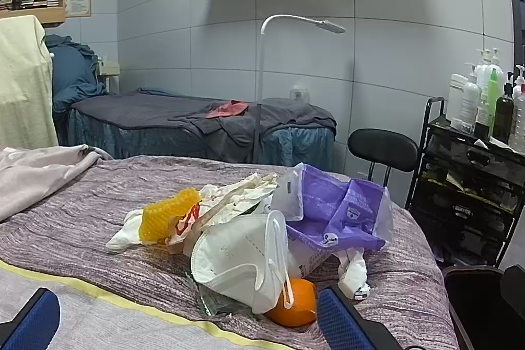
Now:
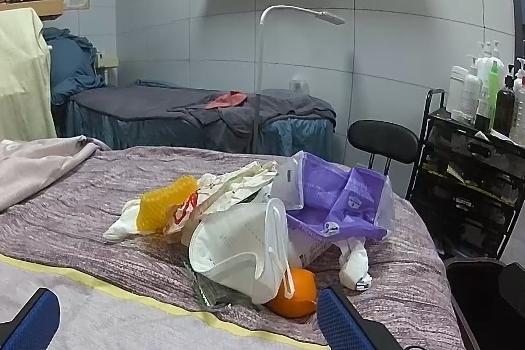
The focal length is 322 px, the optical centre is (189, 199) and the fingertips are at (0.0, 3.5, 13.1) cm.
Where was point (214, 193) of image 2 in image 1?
[216, 205]
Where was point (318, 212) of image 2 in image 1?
[317, 224]
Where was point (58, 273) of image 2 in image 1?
[62, 282]
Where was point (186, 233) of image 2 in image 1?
[188, 244]
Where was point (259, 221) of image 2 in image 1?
[260, 233]
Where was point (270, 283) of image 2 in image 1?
[269, 294]
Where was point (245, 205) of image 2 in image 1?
[246, 217]
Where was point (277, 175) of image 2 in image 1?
[278, 187]
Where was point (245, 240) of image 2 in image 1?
[246, 251]
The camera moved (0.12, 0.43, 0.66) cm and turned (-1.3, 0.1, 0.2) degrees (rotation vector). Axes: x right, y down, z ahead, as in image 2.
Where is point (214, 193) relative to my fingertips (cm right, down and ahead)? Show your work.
In image 1: (216, 205)
Lens distortion: small
Corrected for the turn = (216, 205) rotated by (1.3, -0.1, -0.2) degrees = (215, 198)
Disparity in y = 198 − 193 = 5 px, too small to triangulate
Depth by eye ≈ 31.6 cm
Right of the camera = (x − centre x) × depth / focal length = (214 − 189) × 31.6 / 322 = 2.5 cm
Down from the camera = (y − centre y) × depth / focal length = (193 − 199) × 31.6 / 322 = -0.6 cm
From the fingertips = (right, down, depth) − fingertips = (2.5, -0.6, 31.6) − (0.0, 3.5, 13.1) = (2.5, -4.1, 18.5) cm
Would closing now pinch that exact spot? no
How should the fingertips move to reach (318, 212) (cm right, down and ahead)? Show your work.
In image 1: (317, 224)
Lens distortion: small
Corrected for the turn = (317, 224) rotated by (1.3, -0.1, -0.2) degrees = (316, 216)
Disparity in y = 216 − 212 = 4 px, too small to triangulate
Depth by eye ≈ 33.0 cm
Right of the camera ≈ 14.0 cm
Down from the camera ≈ 1.5 cm
From the fingertips = (right, down, depth) − fingertips = (14.0, 1.5, 33.0) − (0.0, 3.5, 13.1) = (14.0, -2.0, 19.9) cm
Would closing now pinch that exact spot? no
